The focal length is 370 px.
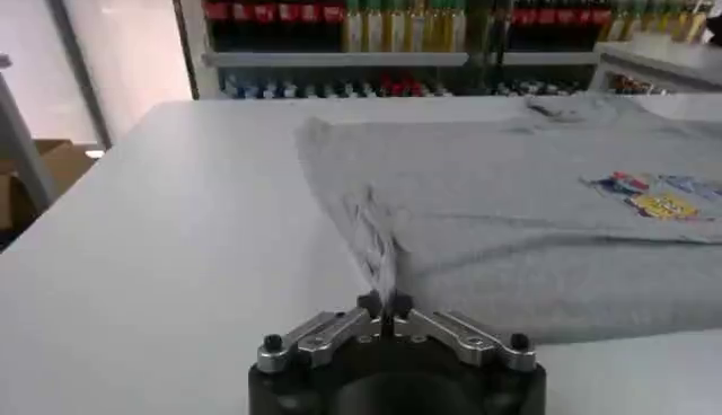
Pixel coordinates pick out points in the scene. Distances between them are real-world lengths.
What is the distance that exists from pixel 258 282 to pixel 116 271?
88 mm

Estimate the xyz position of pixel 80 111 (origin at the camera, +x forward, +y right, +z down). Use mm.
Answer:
(1824, -1392, -501)

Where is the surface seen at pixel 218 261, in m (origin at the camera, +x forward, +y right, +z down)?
(0.235, -0.091, 0.031)

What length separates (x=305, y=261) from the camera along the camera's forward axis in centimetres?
23.8

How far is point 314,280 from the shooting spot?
0.225 meters

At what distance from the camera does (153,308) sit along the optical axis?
8.01 inches

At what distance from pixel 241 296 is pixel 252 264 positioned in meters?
0.025

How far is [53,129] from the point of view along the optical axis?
184.5 cm

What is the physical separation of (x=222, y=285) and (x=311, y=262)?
0.179 feet

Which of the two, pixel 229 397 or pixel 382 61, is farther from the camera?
pixel 382 61

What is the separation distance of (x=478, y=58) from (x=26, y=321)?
1.364 m

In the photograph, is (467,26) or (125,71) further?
(125,71)

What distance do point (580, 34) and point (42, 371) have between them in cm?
164.9

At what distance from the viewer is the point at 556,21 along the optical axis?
1.266 meters

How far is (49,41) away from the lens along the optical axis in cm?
163.7

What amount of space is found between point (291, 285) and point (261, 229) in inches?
2.31

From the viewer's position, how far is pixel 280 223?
0.268 metres

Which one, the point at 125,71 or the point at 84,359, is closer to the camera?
the point at 84,359

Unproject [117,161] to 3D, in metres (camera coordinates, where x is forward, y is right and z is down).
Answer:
(0.332, -0.220, -0.045)

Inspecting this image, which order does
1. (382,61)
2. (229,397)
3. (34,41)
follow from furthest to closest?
1. (34,41)
2. (382,61)
3. (229,397)

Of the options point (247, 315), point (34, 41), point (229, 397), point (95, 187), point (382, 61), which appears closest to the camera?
point (229, 397)

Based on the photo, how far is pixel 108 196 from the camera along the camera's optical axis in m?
0.287

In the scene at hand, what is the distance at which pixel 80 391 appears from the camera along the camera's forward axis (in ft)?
0.543
